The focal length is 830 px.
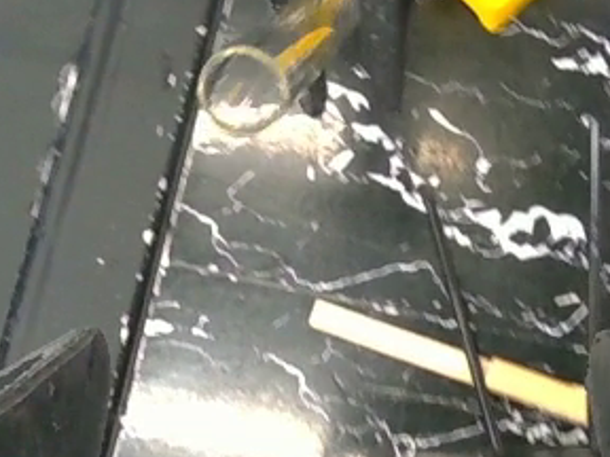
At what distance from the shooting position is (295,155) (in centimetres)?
42.4

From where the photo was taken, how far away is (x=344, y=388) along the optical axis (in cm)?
39.6

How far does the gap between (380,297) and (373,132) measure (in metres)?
0.084

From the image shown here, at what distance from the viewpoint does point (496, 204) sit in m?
0.406

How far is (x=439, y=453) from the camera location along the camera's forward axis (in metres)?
0.384

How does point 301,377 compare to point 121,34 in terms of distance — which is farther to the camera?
point 121,34

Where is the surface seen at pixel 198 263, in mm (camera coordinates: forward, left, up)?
(419, 53, -18)

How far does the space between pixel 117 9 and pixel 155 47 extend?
3.1 centimetres

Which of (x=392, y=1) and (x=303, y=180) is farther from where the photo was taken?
(x=303, y=180)

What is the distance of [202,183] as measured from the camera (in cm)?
42.7

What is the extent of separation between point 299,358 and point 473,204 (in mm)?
114

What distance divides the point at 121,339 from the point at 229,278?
0.061m

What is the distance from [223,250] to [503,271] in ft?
0.454

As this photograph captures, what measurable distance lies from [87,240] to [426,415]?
190 millimetres

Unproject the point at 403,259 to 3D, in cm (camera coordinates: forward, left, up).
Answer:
(40.6, -4.9, -1.5)

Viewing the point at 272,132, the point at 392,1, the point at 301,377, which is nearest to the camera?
the point at 392,1

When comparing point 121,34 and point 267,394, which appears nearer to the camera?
point 267,394

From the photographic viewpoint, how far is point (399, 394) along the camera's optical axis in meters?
0.392

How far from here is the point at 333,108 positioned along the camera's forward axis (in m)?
0.427

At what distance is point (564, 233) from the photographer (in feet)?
1.308

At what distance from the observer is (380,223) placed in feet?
1.350

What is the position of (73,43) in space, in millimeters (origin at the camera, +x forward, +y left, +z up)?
(449, 122, 98)

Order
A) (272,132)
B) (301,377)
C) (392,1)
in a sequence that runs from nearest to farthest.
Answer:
(392,1)
(301,377)
(272,132)
